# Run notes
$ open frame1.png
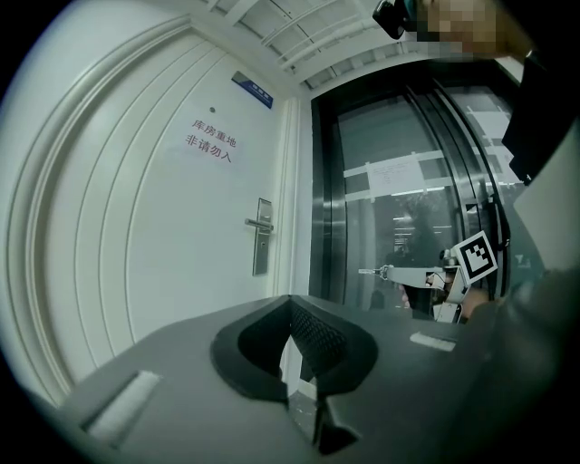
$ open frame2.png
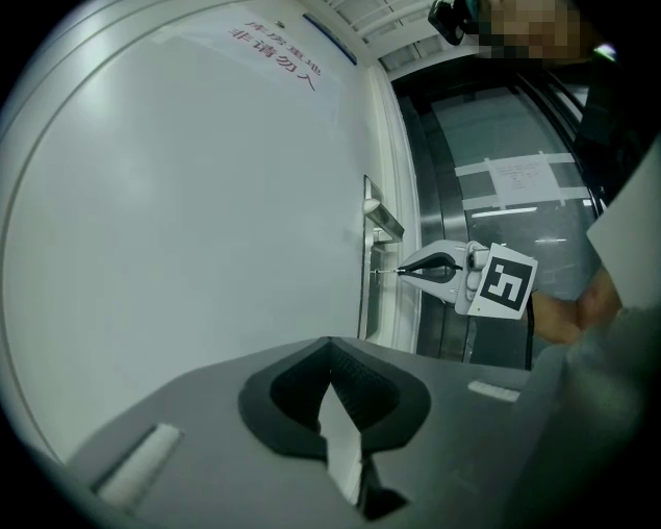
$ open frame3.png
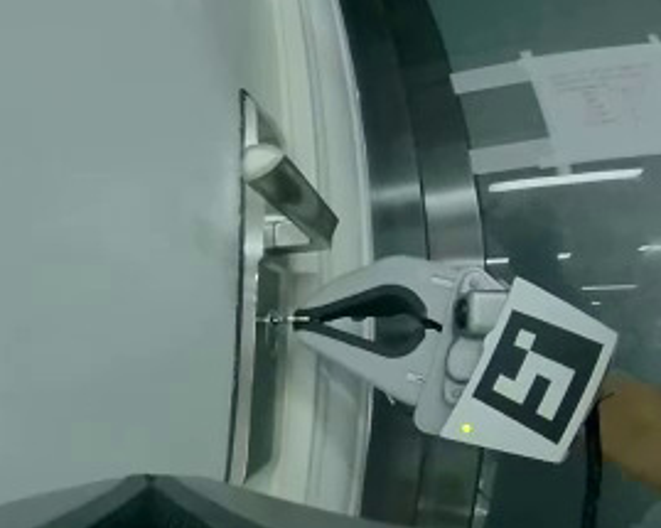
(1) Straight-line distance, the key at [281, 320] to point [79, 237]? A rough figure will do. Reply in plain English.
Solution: About 200mm, straight-line.
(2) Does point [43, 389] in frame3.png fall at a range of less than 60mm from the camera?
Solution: no
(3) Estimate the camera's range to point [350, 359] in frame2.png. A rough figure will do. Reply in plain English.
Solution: That's 81mm.
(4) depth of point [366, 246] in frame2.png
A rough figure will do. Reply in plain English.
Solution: 281mm.
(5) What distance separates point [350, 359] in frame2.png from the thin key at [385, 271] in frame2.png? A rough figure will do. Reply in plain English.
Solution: It comes to 253mm.
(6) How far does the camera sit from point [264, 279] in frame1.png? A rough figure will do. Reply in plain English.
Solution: 581mm or so.
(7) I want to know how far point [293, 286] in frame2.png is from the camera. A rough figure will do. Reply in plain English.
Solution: That's 172mm.
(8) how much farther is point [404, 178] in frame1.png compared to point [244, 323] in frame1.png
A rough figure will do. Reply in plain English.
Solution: About 582mm.
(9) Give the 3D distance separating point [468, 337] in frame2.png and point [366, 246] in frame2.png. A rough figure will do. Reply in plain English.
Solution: That's roughly 625mm.
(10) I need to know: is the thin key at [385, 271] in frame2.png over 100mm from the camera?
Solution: yes
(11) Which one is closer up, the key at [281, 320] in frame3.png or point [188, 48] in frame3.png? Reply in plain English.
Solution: Closer: point [188, 48] in frame3.png
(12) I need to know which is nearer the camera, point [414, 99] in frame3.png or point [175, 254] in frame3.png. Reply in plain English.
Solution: Closer: point [175, 254] in frame3.png
